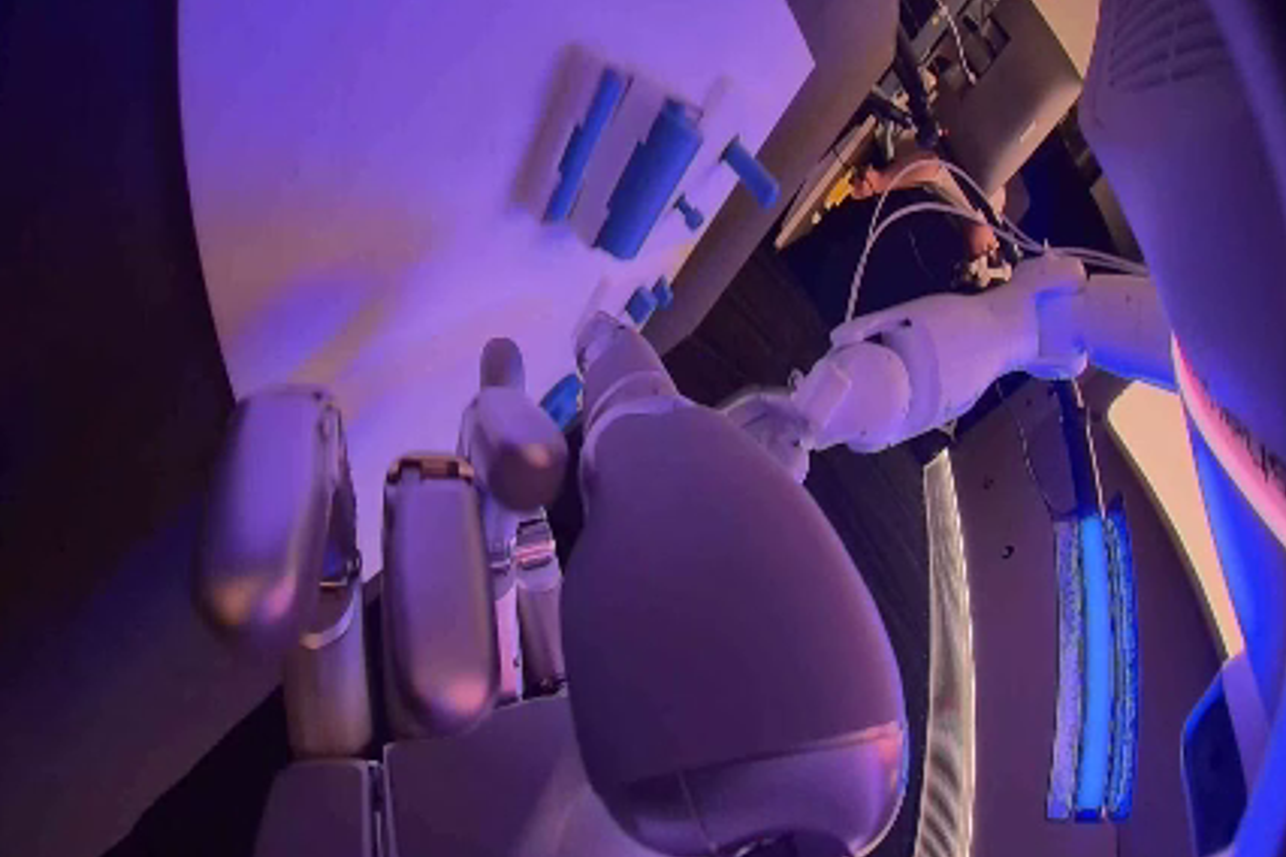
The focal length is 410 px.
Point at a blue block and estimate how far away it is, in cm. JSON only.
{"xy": [674, 140], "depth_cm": 13.7}
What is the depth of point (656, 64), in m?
0.138
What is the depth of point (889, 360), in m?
0.298
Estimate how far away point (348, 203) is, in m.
0.091
